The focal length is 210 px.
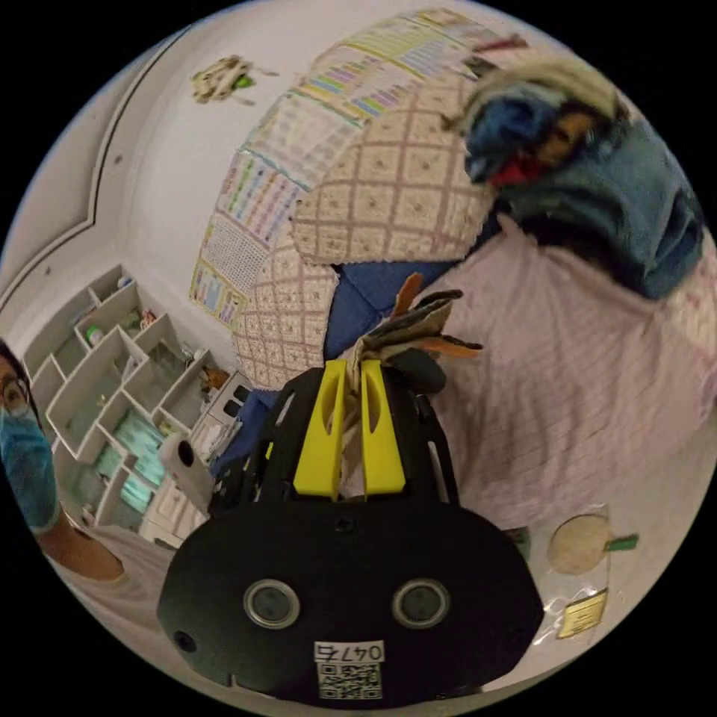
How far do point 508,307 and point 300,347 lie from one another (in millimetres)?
888

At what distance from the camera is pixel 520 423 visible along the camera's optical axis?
237 millimetres

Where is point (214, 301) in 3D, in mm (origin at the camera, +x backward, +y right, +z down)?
(-1543, -1282, -543)

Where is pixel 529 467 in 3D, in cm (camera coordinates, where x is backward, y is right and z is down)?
(-19.8, 22.1, 13.6)

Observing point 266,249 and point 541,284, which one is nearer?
point 541,284

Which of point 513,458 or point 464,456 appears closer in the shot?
point 513,458

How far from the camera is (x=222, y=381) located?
174.6 cm

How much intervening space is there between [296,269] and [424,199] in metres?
0.62

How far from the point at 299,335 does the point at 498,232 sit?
0.93 metres

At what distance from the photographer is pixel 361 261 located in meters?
0.73

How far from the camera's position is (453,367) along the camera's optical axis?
1.309 feet

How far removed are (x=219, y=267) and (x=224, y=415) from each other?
1.23 m

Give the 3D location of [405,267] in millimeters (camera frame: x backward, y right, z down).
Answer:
(-667, 157, -327)

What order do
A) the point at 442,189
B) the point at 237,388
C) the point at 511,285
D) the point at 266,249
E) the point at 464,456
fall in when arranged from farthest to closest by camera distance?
the point at 237,388 > the point at 266,249 > the point at 442,189 > the point at 511,285 > the point at 464,456

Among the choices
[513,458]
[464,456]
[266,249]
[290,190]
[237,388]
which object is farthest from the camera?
[237,388]

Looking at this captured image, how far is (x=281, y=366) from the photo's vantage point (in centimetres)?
112.6

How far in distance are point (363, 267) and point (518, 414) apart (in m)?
0.70

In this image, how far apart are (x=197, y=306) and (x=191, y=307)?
0.09 m

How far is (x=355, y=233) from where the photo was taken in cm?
69.0

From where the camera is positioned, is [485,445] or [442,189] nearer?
[485,445]

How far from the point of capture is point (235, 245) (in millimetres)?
1198

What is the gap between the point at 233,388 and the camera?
171.8 cm

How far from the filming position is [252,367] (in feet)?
4.29
